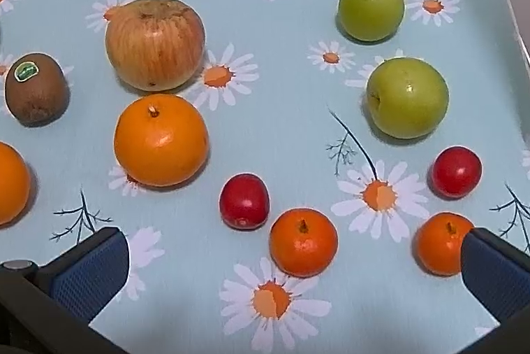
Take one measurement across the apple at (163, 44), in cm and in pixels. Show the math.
True size ≈ 7.4 cm
Opposite edges: (105, 47), (205, 42)
Size in pixels = √((205 − 105)² + (47 − 42)²) = 100 px
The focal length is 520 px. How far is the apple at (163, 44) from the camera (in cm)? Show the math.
Distance = focal length × true size ÷ size in pixels = 520 × 7.4 ÷ 100 = 38.5 cm
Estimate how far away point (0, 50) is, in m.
0.436
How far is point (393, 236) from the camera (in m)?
0.316
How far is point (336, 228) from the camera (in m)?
0.321
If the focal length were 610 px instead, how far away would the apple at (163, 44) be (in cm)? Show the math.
Distance = focal length × true size ÷ size in pixels = 610 × 7.4 ÷ 100 = 45.1 cm
